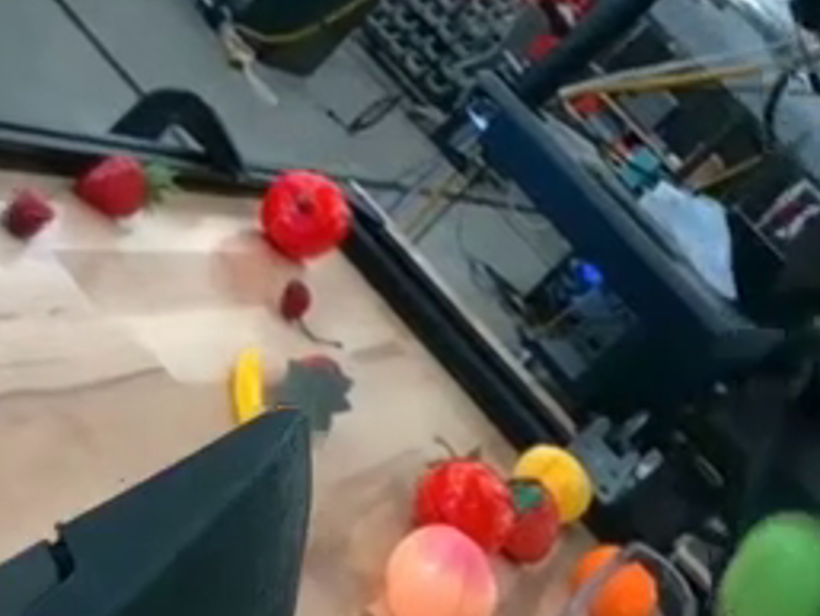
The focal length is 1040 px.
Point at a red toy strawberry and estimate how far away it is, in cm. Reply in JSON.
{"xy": [464, 493], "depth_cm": 50.8}
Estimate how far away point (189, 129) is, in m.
0.69
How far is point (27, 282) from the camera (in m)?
0.45
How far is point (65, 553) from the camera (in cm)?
7.2
